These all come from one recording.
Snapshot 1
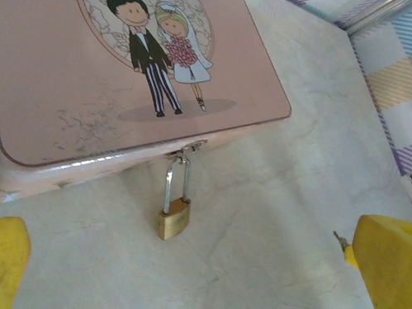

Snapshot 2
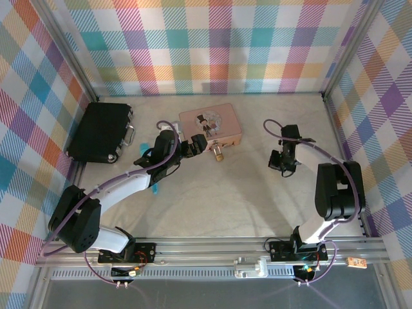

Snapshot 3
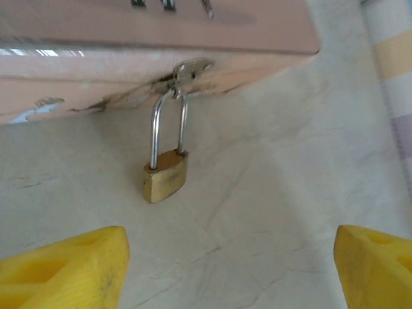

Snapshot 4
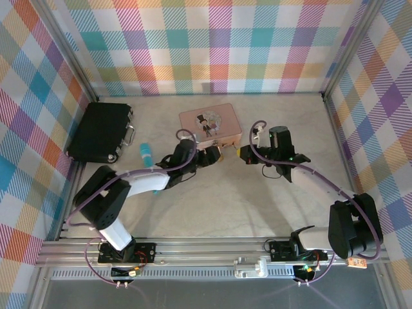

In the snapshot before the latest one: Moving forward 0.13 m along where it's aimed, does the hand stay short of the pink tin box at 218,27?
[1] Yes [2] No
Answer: [2] No
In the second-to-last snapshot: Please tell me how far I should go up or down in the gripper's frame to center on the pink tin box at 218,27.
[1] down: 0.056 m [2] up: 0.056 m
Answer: [2] up: 0.056 m
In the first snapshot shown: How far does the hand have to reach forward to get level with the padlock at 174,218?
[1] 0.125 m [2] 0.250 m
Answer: [1] 0.125 m
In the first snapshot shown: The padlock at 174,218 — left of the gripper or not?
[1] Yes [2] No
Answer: [1] Yes
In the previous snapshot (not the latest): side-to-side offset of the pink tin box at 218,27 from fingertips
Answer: left: 0.006 m
